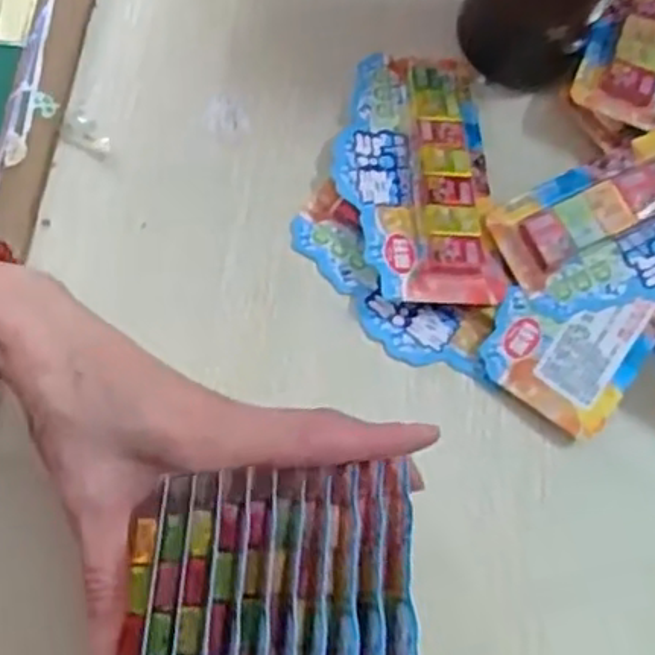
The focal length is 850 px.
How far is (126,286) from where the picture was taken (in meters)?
0.405

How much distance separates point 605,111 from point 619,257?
3.16 inches

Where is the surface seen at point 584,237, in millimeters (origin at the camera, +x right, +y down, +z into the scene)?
(123, -43, 409)

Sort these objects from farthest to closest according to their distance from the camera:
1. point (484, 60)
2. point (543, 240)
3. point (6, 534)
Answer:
point (484, 60)
point (543, 240)
point (6, 534)

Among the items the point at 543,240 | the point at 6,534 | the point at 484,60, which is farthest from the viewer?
the point at 484,60

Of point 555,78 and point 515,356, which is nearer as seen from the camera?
point 515,356

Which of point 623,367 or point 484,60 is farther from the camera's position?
point 484,60

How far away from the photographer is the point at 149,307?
40.4cm

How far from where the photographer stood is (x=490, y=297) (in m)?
0.407

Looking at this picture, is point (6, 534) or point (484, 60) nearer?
point (6, 534)

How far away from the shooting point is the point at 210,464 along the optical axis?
1.009ft

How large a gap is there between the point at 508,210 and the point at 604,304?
0.063m

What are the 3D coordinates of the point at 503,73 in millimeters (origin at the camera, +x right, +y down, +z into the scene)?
(96, -139, 459)

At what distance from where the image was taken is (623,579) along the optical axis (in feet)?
1.318

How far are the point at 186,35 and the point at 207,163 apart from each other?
3.13 inches

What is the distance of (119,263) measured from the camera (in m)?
0.408

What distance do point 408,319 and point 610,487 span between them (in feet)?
0.395

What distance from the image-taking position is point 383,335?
0.410m

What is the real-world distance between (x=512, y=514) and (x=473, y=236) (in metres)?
0.131

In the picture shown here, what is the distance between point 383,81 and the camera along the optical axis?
1.455 ft

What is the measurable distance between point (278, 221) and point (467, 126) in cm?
11.2

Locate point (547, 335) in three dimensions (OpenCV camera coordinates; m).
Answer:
(0.103, 0.003, 0.405)

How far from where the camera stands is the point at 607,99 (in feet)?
1.419
